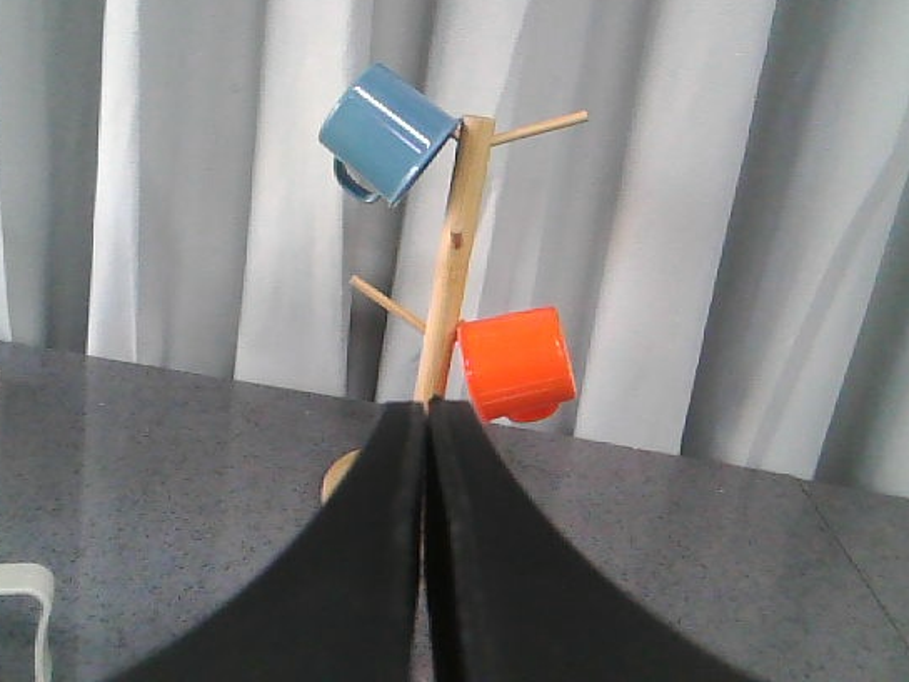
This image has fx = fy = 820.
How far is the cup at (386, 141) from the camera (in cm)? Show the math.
True span ≈ 6.9 cm
Opposite edges: (337, 101), (422, 171)
Span in pixels = √((422 - 337)² + (171 - 101)²) = 110 px
Distance from the camera = focal length × true span / span in pixels = 820 × 6.9 / 110 = 51.4 cm
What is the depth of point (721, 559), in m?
0.602
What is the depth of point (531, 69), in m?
0.663
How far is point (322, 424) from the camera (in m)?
0.695
